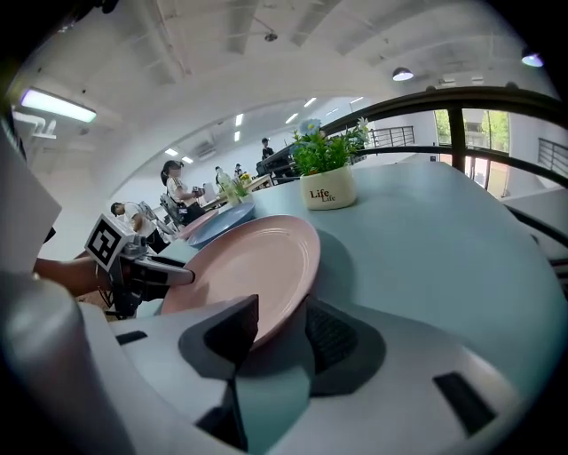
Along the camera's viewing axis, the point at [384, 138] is 369.1 cm out.
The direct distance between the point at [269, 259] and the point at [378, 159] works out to 531.5 cm.
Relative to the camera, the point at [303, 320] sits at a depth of 11.1 cm.
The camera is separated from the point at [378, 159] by 365.8 cm.
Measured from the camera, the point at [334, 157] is 22.2 cm away.
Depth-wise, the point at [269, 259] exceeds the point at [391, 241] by 6.3 cm.
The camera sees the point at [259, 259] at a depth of 21.7 cm.
